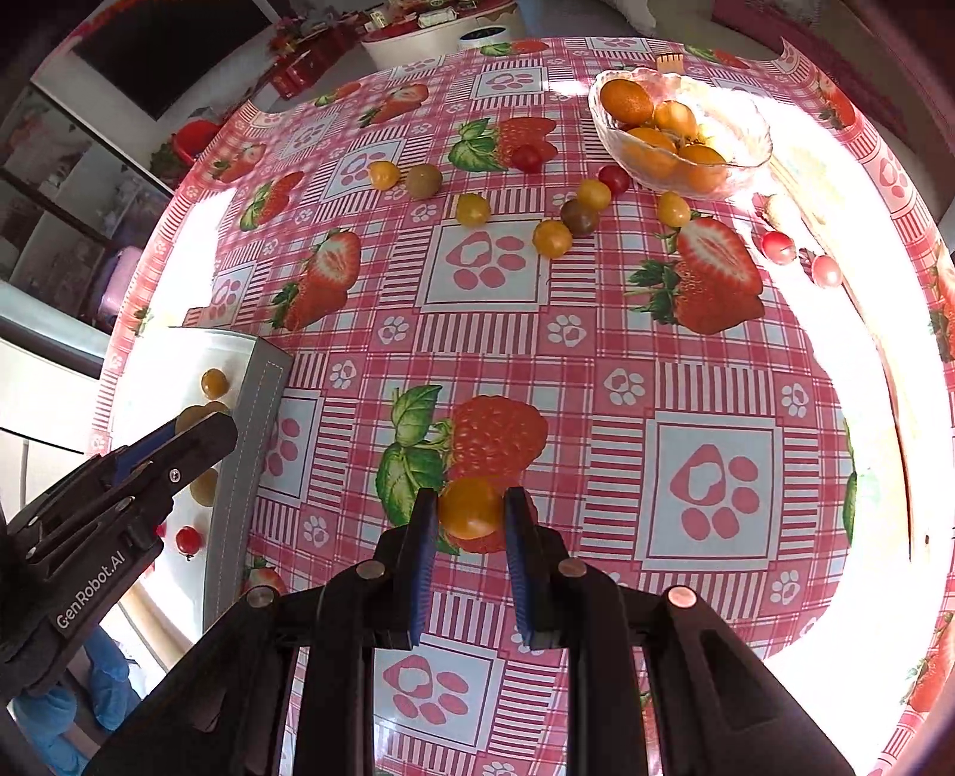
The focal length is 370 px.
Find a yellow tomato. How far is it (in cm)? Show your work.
Pixel: (469, 502)
Edge pixels: (470, 477), (470, 539)
Size in pixels = 539 - 477 = 62 px
Physical size: about 2.1 cm
Depth = focal length * physical size / size in pixels = 370 * 2.1 / 62 = 12.5 cm
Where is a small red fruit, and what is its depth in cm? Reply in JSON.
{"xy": [187, 537], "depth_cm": 19.8}
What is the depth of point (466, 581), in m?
0.16
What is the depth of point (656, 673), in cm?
5.2
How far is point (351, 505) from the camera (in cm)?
18.5
